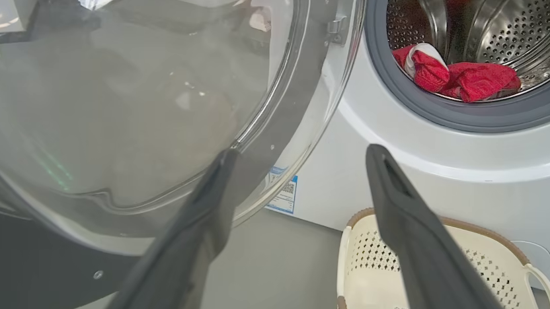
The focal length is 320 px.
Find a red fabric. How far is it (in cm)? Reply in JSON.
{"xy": [479, 80], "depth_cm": 49.7}
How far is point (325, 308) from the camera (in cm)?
52.5
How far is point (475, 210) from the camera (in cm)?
51.5
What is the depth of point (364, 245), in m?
0.561
